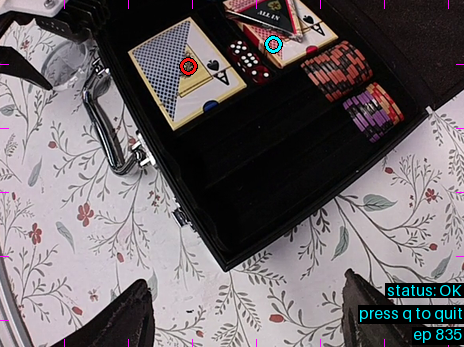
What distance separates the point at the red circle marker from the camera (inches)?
8.0
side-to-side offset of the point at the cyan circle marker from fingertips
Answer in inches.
right: 0.9
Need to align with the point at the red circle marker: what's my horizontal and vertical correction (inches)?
left: 1.8 / up: 2.6
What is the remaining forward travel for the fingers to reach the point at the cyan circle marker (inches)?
6.5
